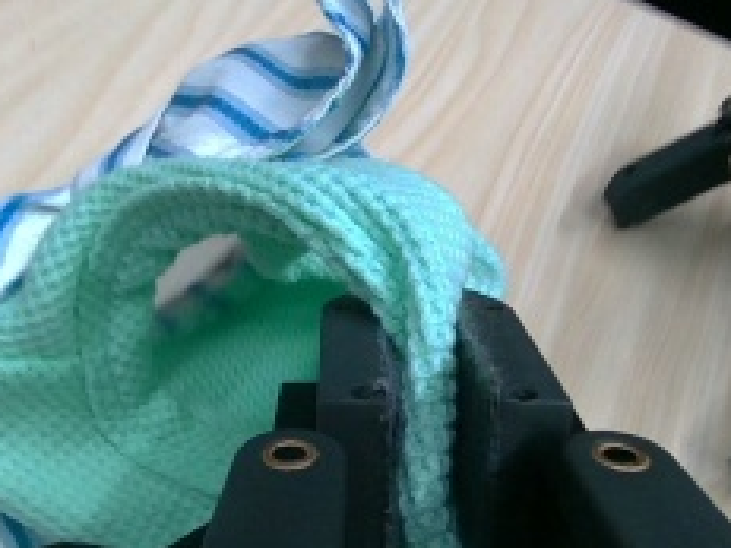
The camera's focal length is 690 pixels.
[INFO] pixel <416, 521> range from camera (mm): 86
[INFO] estimated depth of pixel <412, 45> (mm): 284
[INFO] pixel <621, 150> depth value (mm): 270
